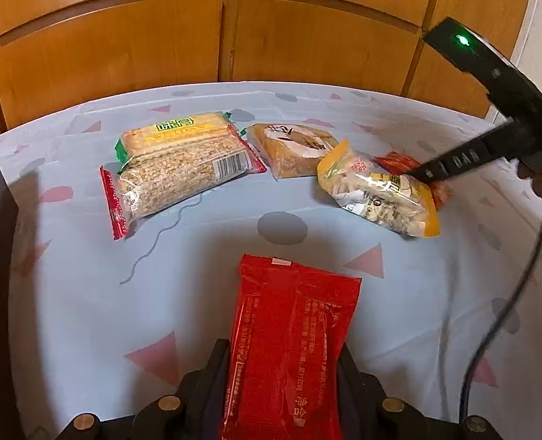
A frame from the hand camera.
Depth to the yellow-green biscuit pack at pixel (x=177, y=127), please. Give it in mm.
227

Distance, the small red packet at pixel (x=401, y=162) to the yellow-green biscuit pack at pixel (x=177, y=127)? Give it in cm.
19.2

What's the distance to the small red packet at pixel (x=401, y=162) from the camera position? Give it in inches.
9.4

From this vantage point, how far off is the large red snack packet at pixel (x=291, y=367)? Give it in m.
0.091

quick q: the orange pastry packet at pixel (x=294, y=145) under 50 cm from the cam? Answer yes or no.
Yes

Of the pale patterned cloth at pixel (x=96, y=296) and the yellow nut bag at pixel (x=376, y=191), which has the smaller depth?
pale patterned cloth

